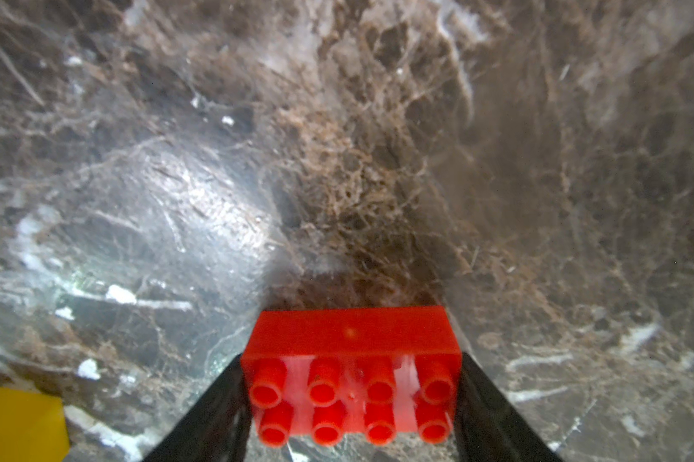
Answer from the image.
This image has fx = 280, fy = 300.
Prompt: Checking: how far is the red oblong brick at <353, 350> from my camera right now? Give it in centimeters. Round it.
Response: Maybe 8 cm.

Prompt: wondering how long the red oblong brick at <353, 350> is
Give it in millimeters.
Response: It's 59 mm long.

